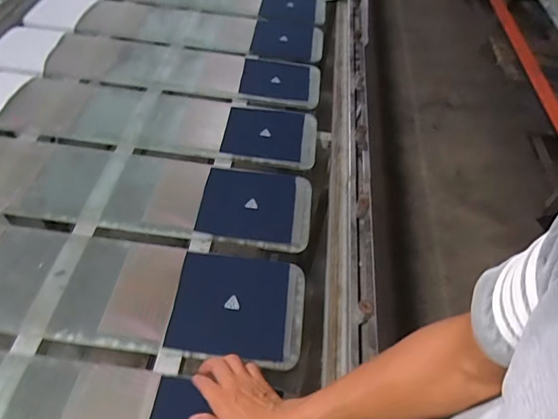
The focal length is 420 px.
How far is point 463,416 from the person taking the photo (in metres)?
0.424

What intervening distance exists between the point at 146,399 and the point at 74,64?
0.804 meters

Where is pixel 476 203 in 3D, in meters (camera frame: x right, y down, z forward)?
(0.851, -0.025, 1.830)

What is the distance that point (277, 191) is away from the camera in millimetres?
888

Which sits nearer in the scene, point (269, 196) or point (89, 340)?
point (89, 340)

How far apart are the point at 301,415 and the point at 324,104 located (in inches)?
61.79

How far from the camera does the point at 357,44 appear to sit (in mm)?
1191

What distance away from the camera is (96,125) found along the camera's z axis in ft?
2.983

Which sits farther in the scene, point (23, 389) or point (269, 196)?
point (269, 196)

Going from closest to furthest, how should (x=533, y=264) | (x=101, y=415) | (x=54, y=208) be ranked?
(x=533, y=264), (x=101, y=415), (x=54, y=208)

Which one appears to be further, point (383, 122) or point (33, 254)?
point (383, 122)

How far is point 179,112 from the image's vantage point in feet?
3.224

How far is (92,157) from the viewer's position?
0.861 m

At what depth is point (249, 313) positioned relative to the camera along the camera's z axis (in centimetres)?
70.2

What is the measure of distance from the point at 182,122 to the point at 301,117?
0.287m

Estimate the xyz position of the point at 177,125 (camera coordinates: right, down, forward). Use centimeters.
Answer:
(-23.2, -19.3, 96.3)

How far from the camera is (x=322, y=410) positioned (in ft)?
1.571

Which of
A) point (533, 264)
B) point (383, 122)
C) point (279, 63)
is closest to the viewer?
point (533, 264)

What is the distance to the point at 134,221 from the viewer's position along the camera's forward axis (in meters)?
0.781

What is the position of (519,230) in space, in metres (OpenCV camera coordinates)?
(0.952, 0.085, 1.684)

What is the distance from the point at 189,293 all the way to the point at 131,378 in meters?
0.157

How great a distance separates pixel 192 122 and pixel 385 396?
28.45 inches

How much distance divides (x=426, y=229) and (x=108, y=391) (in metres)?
1.406
